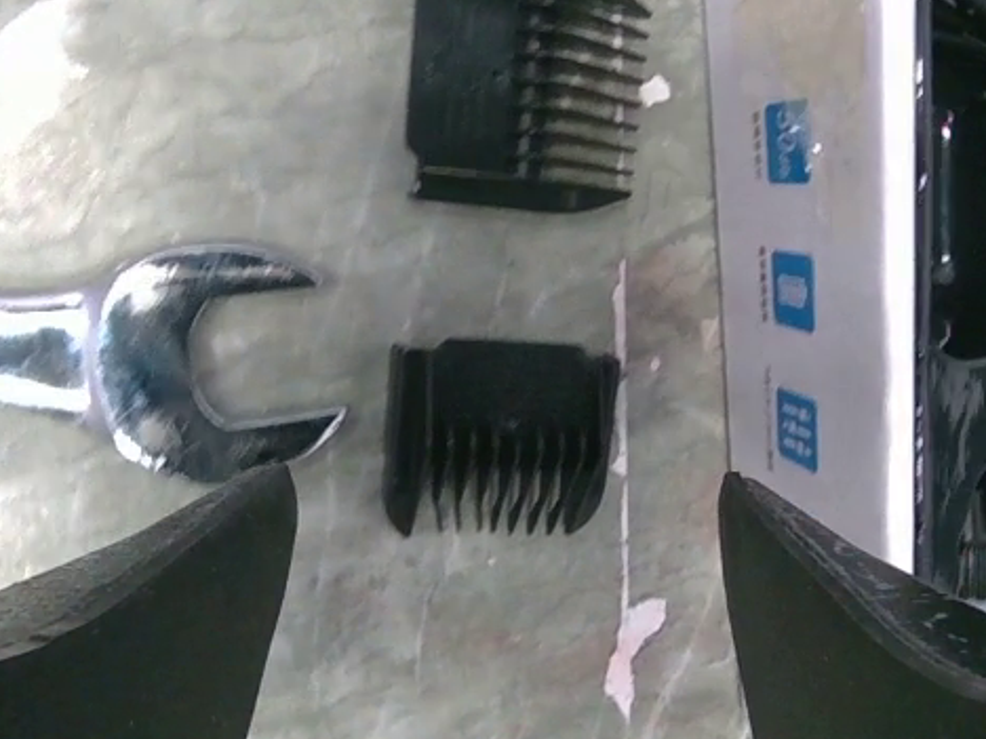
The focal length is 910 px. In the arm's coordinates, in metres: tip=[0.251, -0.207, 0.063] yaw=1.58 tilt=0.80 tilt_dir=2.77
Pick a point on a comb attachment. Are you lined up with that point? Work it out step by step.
Comb attachment: at (496, 447)
Going straight down, the gripper lands at: (440, 439)
Error right in the picture: about 0.012 m
Error up in the picture: about -0.003 m
Picture right, in the arm's axes = (cos(yaw), sin(yaw)) = (cos(1.58), sin(1.58)) = (-0.009, 1.000)
Picture up, in the arm's axes = (-sin(yaw), cos(yaw)) = (-1.000, -0.009)
Move = error right * picture right + error up * picture up = 0.012 * (-0.009, 1.000) + (-0.003) * (-1.000, -0.009) = (0.003, 0.012) m
Goal = tip + move = (0.251, -0.207) + (0.003, 0.012) = (0.254, -0.195) m
Length of the move = sqrt(0.003^2 + 0.012^2) = 0.012 m
Lined up (within 0.02 m)? 0.012 < 0.02, so yes
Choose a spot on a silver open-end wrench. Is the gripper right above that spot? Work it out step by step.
Silver open-end wrench: at (74, 356)
Going straight down, the gripper lands at: (440, 439)
Error right in the picture: about -0.067 m
Error up in the picture: about 0.019 m
Picture right, in the arm's axes = (cos(yaw), sin(yaw)) = (cos(1.58), sin(1.58)) = (-0.009, 1.000)
Picture up, in the arm's axes = (-sin(yaw), cos(yaw)) = (-1.000, -0.009)
Move = error right * picture right + error up * picture up = -0.067 * (-0.009, 1.000) + 0.019 * (-1.000, -0.009) = (-0.018, -0.067) m
Goal = tip + move = (0.251, -0.207) + (-0.018, -0.067) = (0.233, -0.274) m
Length of the move = sqrt((-0.018)^2 + (-0.067)^2) = 0.069 m
Lined up (within 0.02 m)? 0.069 >= 0.02, so no
